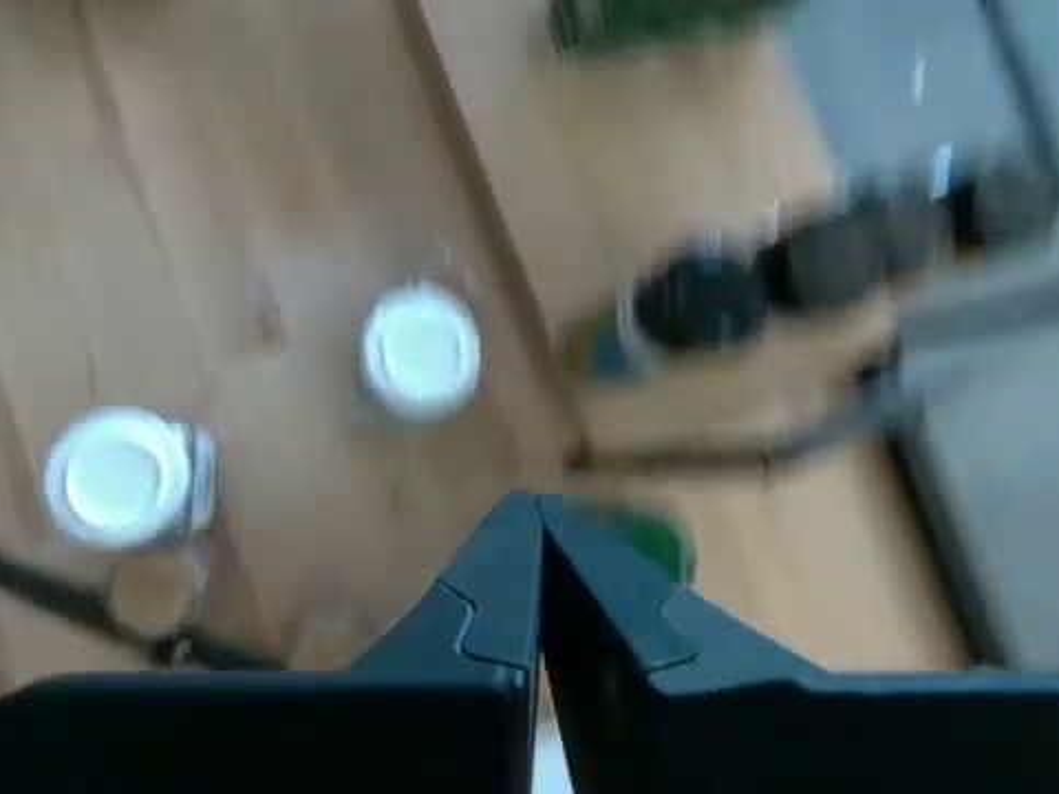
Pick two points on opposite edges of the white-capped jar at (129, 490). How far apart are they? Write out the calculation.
Actual size ~ 4.6 cm
Edges: (129, 409), (129, 548)
Size in the image = 548 - 409 = 139 px
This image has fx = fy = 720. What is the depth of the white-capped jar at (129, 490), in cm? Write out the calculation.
Depth = focal length * actual size / size in the image = 720 * 4.6 / 139 = 23.8 cm
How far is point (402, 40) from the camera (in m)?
0.394
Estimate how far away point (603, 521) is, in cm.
29.0
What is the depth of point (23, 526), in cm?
32.1
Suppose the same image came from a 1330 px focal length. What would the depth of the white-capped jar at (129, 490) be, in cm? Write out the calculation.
Depth = focal length * actual size / size in the image = 1330 * 4.6 / 139 = 44.0 cm
